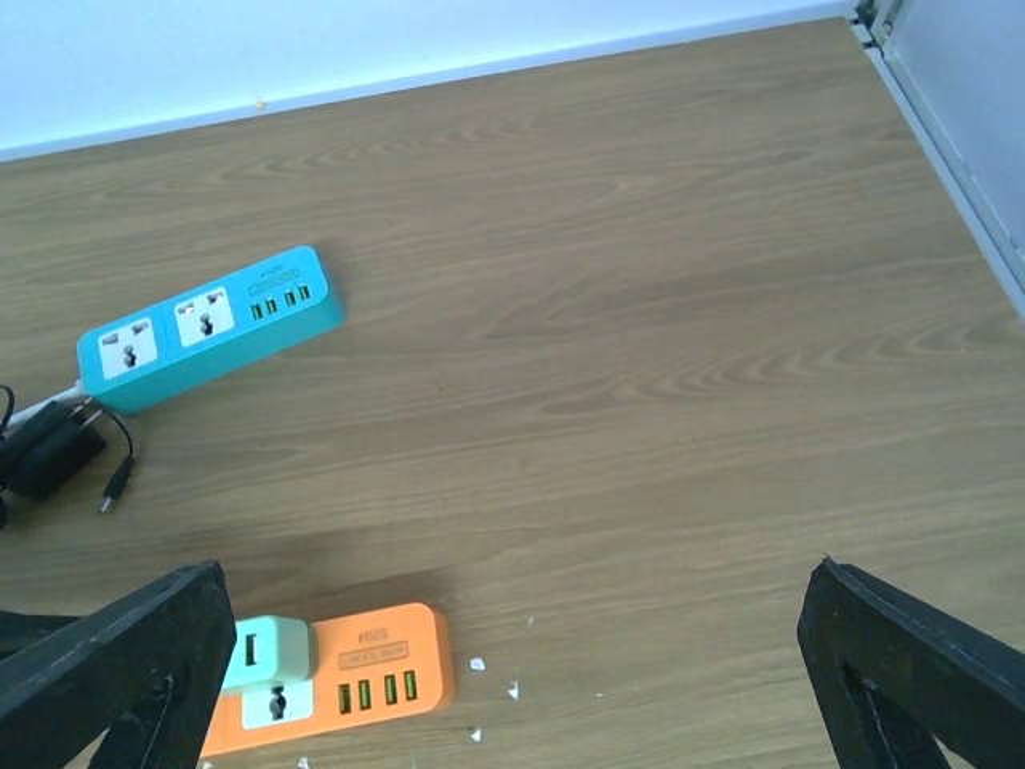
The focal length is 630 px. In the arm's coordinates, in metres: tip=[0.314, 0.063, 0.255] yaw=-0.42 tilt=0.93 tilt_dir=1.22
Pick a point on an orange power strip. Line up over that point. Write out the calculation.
Orange power strip: pixel (381, 660)
Going straight down, the gripper lands at: (566, 670)
Error right in the image ≈ -0.086 m
Error up in the image ≈ 0.003 m
Image right, in the arm's axes = (cos(yaw), sin(yaw)) = (cos(-0.42), sin(-0.42)) = (0.913, -0.408)
Image up, in the arm's axes = (-sin(yaw), cos(yaw)) = (0.408, 0.913)
Move = error right × image right + error up × image up = -0.086 × (0.913, -0.408) + 0.003 × (0.408, 0.913) = (-0.077, 0.038) m
Target = tip + move = (0.314, 0.063) + (-0.077, 0.038) = (0.237, 0.101) m
Length of the move = √((-0.077)² + 0.038²) = 0.086 m
Lined up before the move (within 0.02 m)? 0.086 ≥ 0.02, so no
